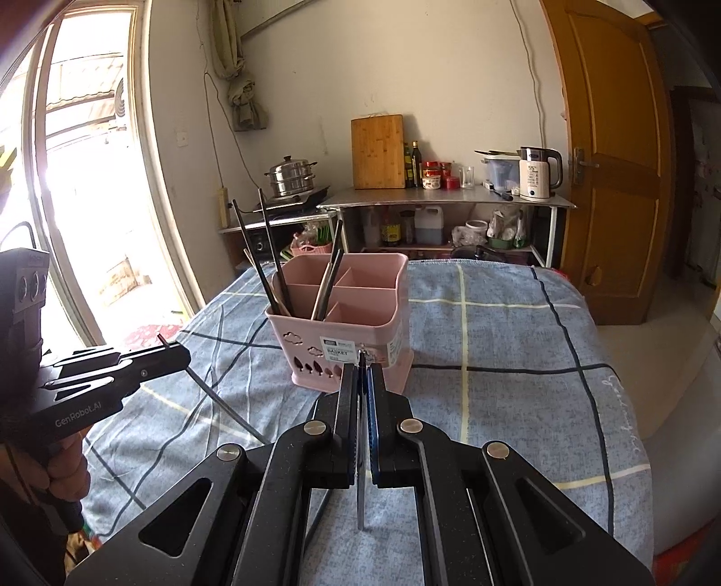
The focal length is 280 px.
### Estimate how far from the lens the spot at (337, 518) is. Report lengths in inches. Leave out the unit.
7.5

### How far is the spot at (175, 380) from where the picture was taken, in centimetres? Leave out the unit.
37.1

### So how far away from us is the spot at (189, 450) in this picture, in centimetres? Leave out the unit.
25.7

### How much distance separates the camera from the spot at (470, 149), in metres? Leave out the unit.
1.289

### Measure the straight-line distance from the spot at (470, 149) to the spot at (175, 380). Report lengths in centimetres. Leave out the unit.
163.5

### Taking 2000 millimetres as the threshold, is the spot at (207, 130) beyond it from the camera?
nope

